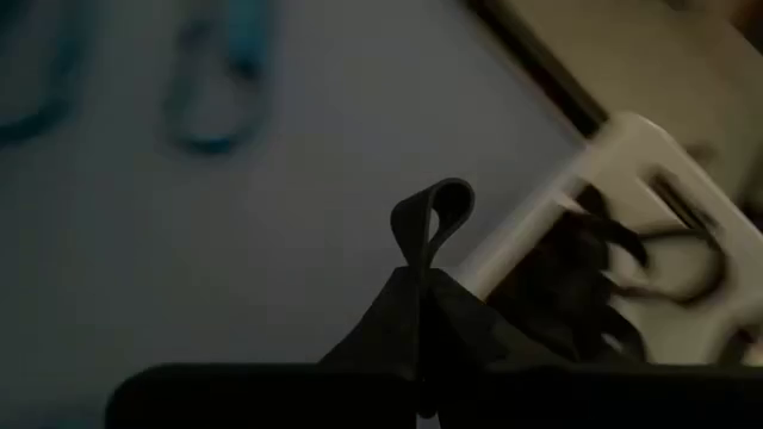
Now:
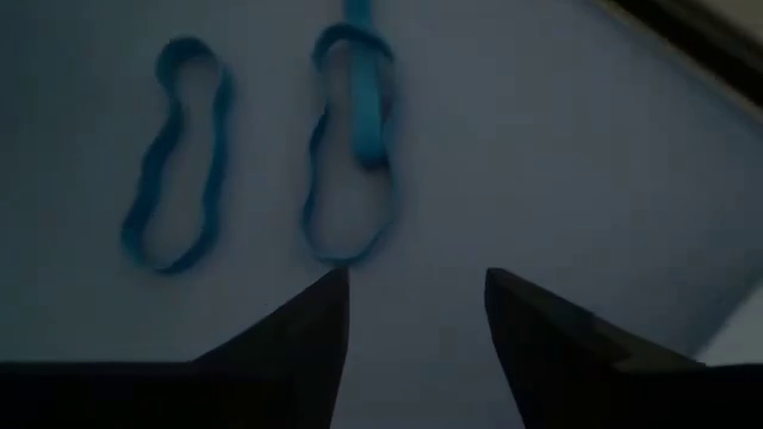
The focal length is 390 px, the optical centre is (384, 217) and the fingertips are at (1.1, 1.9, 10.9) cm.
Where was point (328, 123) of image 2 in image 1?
[203, 27]
